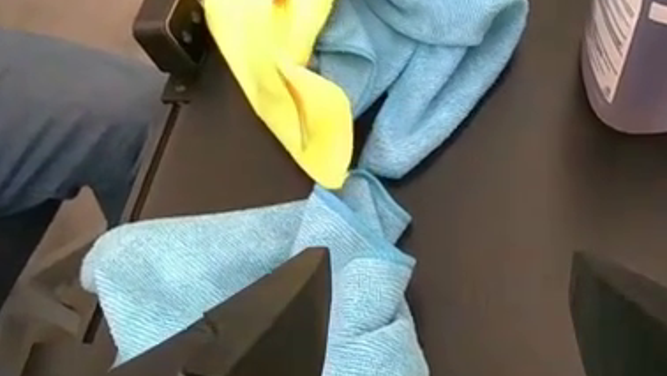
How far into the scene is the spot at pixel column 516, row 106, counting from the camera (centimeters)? Around 34 cm
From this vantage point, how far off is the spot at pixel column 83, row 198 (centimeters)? Around 131 cm
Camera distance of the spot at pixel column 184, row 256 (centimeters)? Around 30 cm
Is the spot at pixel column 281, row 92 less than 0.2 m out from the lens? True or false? False
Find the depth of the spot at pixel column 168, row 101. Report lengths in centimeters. Around 41 cm
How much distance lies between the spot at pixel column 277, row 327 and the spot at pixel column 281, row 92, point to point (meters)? Around 0.29 m
